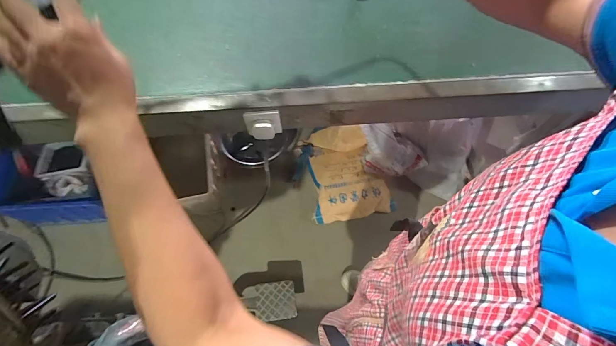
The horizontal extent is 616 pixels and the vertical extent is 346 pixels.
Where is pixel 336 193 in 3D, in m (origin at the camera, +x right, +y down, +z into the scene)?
(0.129, 0.096, 1.422)

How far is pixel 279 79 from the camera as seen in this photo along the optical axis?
798mm

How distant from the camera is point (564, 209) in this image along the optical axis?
17.6 centimetres

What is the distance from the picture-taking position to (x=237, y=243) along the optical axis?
54.51 inches

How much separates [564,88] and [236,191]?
1.235 m

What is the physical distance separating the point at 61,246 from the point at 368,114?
1.531m

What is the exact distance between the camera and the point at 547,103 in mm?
802

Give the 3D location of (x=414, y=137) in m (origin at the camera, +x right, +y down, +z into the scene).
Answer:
(0.479, -0.162, 1.393)

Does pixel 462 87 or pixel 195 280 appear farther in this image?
pixel 462 87

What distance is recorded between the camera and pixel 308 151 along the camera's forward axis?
5.169 ft

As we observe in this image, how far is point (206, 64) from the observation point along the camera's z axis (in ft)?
2.680

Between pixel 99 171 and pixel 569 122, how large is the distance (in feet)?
3.838

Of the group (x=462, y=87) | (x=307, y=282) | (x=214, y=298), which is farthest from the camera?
(x=307, y=282)

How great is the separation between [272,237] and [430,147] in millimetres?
823

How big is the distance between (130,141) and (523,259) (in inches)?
12.37

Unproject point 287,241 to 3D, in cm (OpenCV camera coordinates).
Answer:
(-9.4, 31.6, 142.2)

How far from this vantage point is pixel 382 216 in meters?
1.451

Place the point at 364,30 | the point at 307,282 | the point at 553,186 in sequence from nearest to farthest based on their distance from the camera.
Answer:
the point at 553,186 < the point at 364,30 < the point at 307,282

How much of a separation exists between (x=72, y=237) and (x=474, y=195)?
178.5 centimetres

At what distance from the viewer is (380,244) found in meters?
1.402

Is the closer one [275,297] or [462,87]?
[462,87]

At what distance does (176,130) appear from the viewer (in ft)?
2.628

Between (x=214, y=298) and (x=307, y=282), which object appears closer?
(x=214, y=298)
